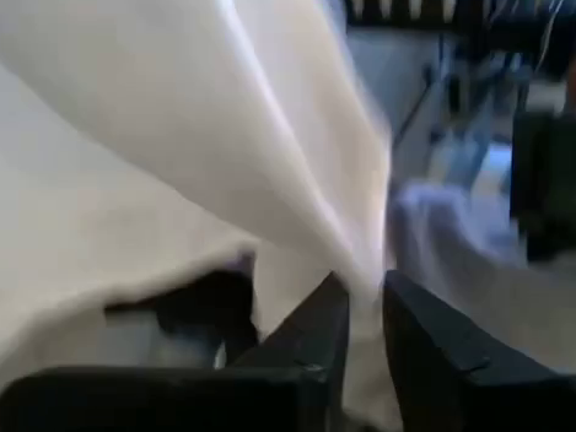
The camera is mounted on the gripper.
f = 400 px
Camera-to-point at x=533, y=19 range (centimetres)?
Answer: 48.4
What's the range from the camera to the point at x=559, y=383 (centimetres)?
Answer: 3.3
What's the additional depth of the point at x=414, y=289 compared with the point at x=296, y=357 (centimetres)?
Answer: 2.7
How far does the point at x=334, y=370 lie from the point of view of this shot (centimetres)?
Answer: 6.4
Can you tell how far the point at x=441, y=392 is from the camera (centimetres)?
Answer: 6.0
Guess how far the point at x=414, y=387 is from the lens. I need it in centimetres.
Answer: 7.3
